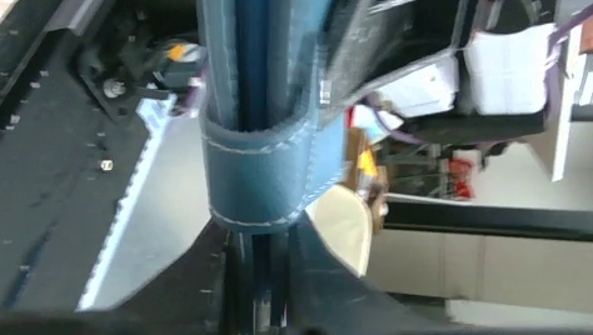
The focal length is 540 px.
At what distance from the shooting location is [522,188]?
4541 millimetres

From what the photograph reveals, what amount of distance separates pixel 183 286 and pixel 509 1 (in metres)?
0.252

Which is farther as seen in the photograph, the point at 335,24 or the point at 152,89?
the point at 152,89

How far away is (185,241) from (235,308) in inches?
15.25

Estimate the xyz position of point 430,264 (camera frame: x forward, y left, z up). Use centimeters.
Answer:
(474.5, -114.1, -82.6)

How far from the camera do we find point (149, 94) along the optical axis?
0.413 metres

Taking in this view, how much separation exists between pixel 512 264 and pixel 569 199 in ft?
2.231

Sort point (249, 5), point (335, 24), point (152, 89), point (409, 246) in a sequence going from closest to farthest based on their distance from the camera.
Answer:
point (249, 5), point (335, 24), point (152, 89), point (409, 246)

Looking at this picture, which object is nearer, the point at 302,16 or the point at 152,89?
the point at 302,16

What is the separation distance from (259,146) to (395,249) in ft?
15.721

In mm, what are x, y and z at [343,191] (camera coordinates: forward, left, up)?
(1577, -132, -69)

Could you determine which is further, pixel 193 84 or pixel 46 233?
pixel 193 84

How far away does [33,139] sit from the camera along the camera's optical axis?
30.3 centimetres

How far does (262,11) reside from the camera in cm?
8.3

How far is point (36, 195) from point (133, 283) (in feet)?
0.415

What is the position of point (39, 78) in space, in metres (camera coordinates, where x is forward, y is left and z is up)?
(0.307, 0.152, 0.053)

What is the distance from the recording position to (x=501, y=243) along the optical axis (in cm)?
442.8

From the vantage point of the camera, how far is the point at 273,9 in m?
0.083

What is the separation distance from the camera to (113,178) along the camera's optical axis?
37.4 centimetres

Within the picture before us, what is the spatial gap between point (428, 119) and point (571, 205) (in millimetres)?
4395

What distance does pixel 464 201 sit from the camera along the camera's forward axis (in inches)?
180.94

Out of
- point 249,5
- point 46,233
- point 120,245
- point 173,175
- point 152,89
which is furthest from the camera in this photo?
point 173,175

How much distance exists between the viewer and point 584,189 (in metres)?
4.395
